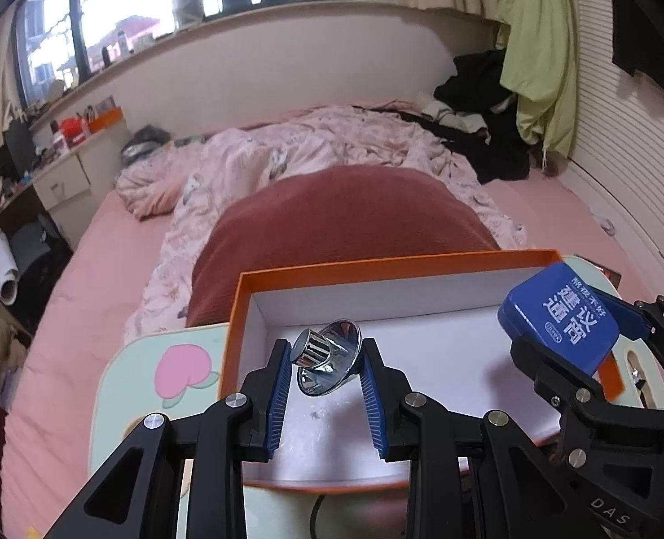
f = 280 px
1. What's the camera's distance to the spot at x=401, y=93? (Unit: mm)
about 1018 mm
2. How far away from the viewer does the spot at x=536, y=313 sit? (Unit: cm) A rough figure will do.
about 12 cm
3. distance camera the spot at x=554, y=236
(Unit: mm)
about 511 mm
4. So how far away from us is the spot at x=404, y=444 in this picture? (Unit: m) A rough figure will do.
about 0.06 m
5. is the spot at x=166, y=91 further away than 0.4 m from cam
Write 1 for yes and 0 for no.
1
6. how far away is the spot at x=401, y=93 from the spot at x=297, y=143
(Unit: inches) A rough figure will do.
about 33 in
